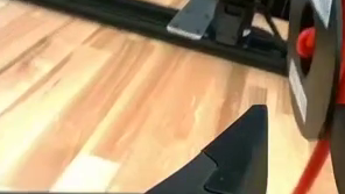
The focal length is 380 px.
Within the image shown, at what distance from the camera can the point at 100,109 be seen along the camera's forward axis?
0.426 metres

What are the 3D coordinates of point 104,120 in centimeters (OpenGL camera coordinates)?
(-6.7, -2.2, -41.4)

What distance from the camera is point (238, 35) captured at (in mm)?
513

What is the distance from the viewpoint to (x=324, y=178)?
1.243 ft

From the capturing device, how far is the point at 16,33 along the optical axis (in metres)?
0.520

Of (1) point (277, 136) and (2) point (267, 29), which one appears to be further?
(2) point (267, 29)

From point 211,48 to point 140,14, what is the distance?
4.82 inches

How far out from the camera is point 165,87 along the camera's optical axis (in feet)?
1.534

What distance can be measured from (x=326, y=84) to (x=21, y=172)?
1.016ft

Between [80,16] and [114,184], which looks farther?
[80,16]

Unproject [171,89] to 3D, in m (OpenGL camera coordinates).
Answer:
(0.001, 0.009, -0.465)

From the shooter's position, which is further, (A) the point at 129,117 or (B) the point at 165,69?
(B) the point at 165,69

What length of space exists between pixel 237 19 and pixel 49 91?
9.53 inches

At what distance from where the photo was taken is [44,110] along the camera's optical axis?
416 mm

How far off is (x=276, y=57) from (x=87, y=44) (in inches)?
10.00

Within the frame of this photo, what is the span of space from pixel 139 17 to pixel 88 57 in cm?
10.9

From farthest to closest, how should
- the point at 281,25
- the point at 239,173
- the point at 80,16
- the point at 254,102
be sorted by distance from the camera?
the point at 281,25 > the point at 80,16 > the point at 254,102 > the point at 239,173

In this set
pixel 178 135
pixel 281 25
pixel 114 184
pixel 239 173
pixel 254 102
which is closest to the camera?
pixel 239 173

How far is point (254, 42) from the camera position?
545 mm

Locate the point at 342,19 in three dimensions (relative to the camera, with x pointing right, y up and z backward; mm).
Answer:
(47, 21, -97)

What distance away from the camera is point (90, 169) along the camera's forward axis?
1.192 ft

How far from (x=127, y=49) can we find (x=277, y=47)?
21.3 centimetres

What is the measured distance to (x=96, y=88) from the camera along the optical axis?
1.481ft
